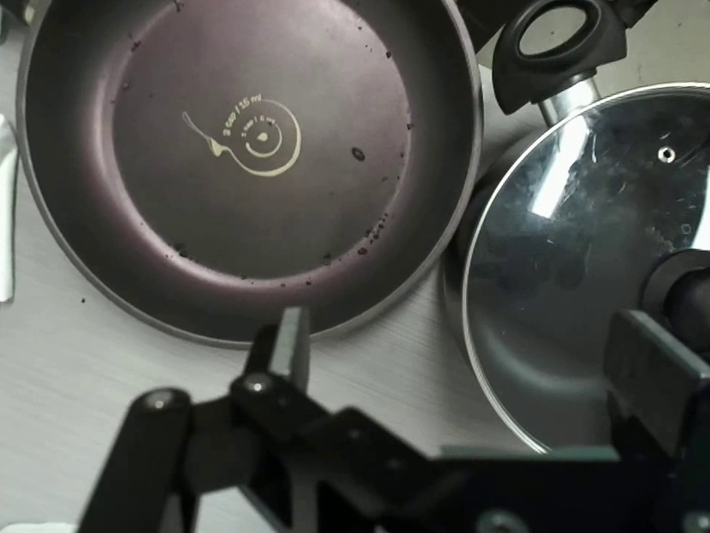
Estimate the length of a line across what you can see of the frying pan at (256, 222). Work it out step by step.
Actual size ≈ 30.6 cm
Opposite edges: (26, 173), (475, 173)
Size in the image = 475 - 26 = 449 px
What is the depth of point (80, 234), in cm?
38.3
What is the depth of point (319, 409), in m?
0.105
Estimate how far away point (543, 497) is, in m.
0.089
